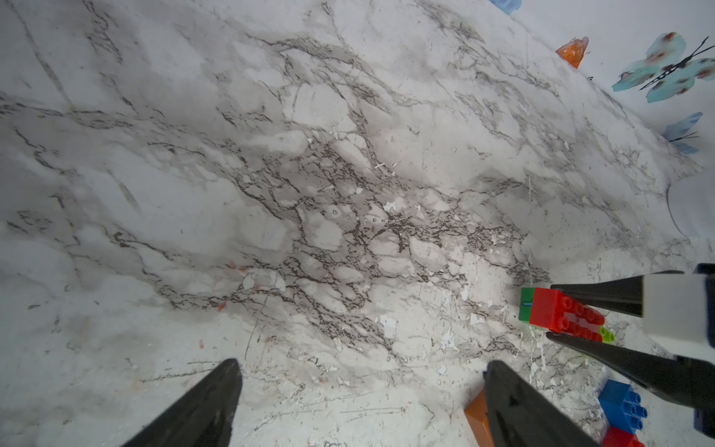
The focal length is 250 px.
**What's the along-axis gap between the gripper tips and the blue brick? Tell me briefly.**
9.4 centimetres forward.

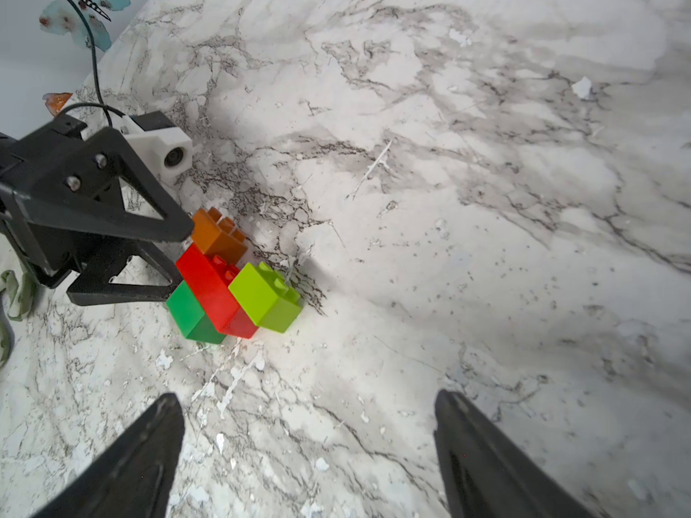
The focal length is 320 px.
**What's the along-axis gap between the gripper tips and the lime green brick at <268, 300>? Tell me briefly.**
7.5 centimetres forward.

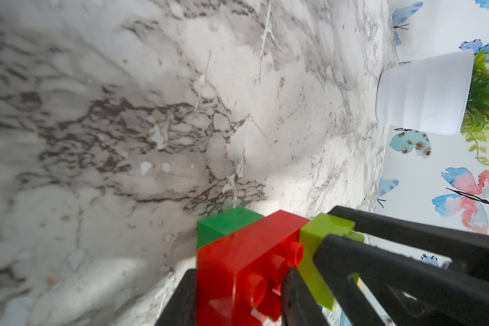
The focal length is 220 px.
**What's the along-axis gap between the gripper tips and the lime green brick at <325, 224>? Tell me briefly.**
1.4 centimetres forward.

